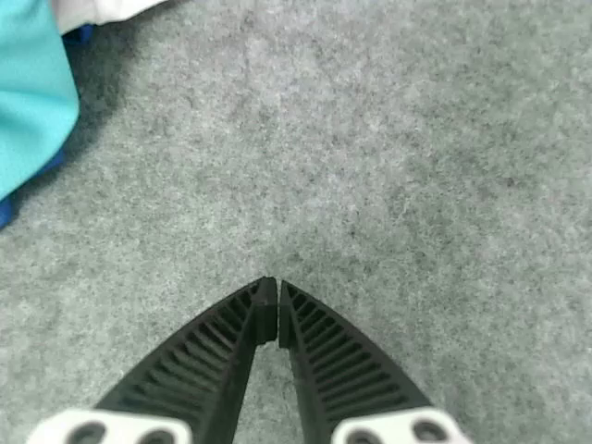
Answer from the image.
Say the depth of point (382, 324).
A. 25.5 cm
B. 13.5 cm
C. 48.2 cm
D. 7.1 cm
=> B
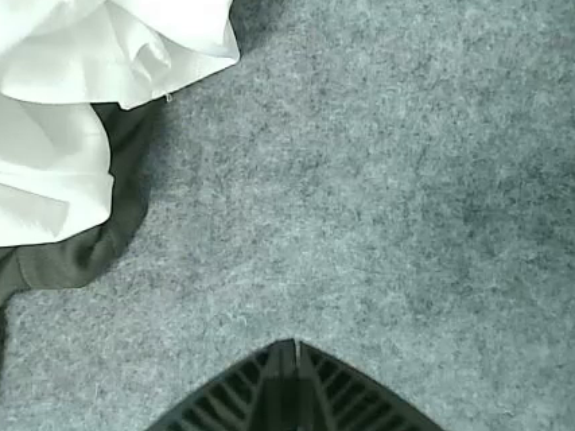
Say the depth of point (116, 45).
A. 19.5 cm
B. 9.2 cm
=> A
